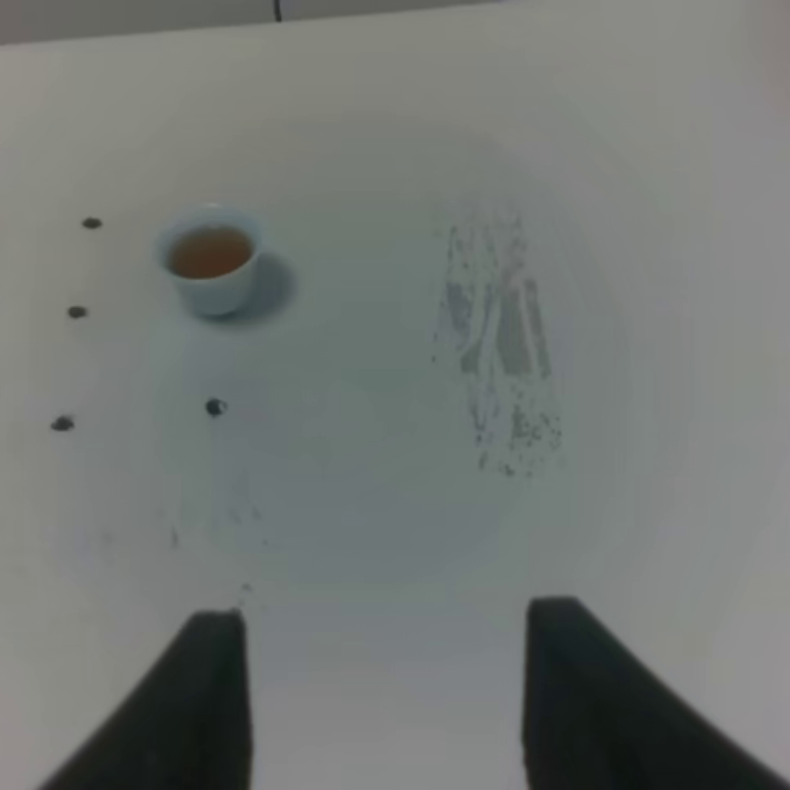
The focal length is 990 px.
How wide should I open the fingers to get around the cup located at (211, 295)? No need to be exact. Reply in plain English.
5 centimetres wide.
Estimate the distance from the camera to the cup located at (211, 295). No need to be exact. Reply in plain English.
Roughly 48 centimetres.
